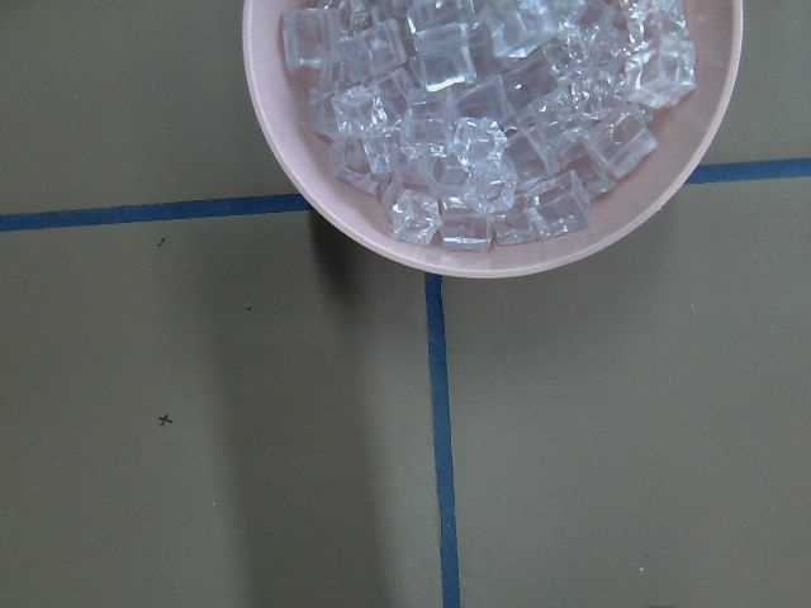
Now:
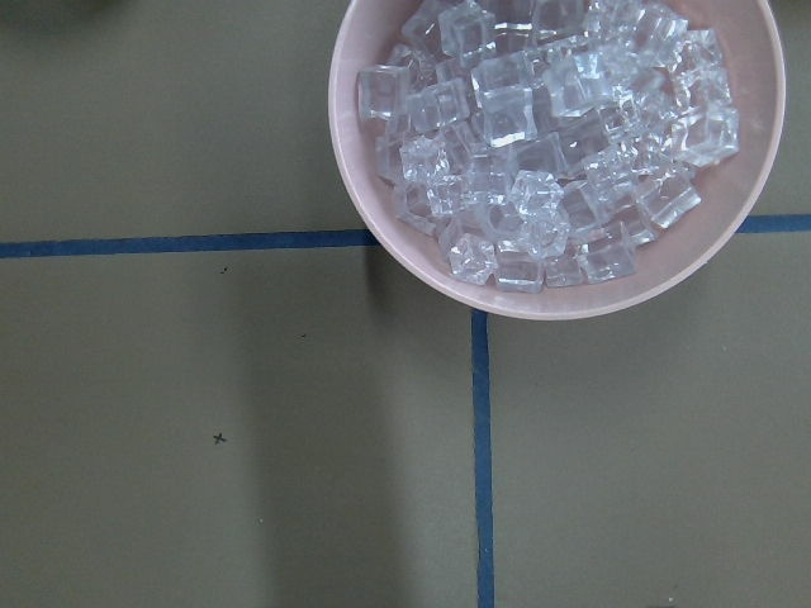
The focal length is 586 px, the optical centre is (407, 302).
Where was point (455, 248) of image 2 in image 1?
[396, 206]
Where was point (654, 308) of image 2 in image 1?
[617, 266]
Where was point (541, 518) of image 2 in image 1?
[505, 490]
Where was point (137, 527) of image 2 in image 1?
[84, 515]
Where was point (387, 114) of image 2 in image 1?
[317, 62]
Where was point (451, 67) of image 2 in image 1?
[385, 8]
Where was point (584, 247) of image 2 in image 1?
[535, 200]
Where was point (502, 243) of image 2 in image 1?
[448, 200]
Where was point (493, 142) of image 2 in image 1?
[430, 87]
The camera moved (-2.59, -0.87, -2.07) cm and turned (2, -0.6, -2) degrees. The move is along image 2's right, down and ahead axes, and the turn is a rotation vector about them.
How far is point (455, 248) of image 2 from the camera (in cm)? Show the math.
Match in image 1: (396, 206)
Lens distortion: small
With the camera's turn undone = (396, 206) rotated by (-2, 0.6, 2) degrees = (405, 227)
Parallax in x = 405 - 455 = -50 px
Pixels from centre = 405 - 407 = -2 px
Depth = (focal length * move right - pixels from centre * move ahead) / parallax = (586 * (-2.59) - (-2) * (-2.07)) / (-50) = (-1517.74 - 4.14) / (-50) = -1521.88 / (-50) = 30.4 cm
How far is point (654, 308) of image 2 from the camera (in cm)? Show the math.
Match in image 1: (617, 266)
Lens distortion: small
With the camera's turn undone = (617, 266) rotated by (-2, 0.6, 2) degrees = (624, 294)
Parallax in x = 624 - 654 = -30 px
Pixels from centre = 624 - 407 = 217 px
Depth = (focal length * move right - pixels from centre * move ahead) / parallax = (586 * (-2.59) - 217 * (-2.07)) / (-30) = (-1517.74 - (-449.19)) / (-30) = -1068.55 / (-30) = 35.6 cm
